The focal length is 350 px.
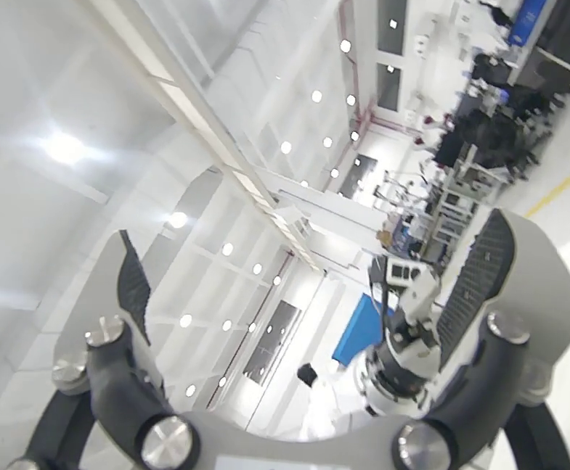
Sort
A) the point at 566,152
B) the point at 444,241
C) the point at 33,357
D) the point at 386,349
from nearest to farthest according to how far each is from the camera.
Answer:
the point at 386,349
the point at 566,152
the point at 33,357
the point at 444,241

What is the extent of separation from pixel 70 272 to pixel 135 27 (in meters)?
2.357

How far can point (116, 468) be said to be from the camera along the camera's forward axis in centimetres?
464.2

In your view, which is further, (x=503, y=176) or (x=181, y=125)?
(x=503, y=176)

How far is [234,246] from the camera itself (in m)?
5.692

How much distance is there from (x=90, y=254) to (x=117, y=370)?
12.589ft

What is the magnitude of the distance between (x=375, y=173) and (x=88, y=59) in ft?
16.227

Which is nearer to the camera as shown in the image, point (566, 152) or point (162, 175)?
point (566, 152)

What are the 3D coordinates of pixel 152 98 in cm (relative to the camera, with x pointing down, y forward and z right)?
(-141.4, 346.9, -135.7)

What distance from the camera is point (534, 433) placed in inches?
2.95

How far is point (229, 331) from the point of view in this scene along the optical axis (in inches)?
252.67

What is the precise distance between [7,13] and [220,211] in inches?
126.68

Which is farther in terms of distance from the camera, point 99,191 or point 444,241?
point 444,241

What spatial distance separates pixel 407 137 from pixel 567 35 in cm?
395.0

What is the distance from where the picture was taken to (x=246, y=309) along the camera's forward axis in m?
6.645

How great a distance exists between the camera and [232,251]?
5718 mm

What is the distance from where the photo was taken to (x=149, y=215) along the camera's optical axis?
12.548ft

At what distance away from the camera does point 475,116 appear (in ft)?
12.742

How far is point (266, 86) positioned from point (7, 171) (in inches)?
115.97

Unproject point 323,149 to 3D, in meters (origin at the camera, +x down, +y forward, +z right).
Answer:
(-1.652, 6.655, 0.783)

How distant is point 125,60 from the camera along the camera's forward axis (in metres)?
2.838

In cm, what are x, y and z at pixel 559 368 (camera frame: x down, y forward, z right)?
(19.1, 49.3, 39.2)

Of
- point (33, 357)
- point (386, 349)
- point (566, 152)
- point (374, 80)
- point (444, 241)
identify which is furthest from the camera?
point (374, 80)
